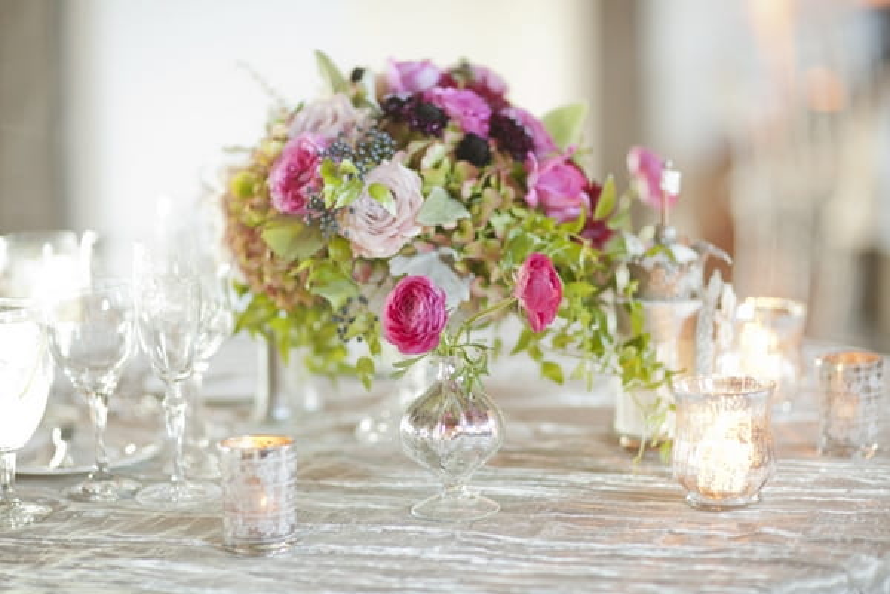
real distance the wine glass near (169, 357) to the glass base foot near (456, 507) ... 0.26 meters
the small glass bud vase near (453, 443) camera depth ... 1.42 meters
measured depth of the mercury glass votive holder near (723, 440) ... 1.41 meters
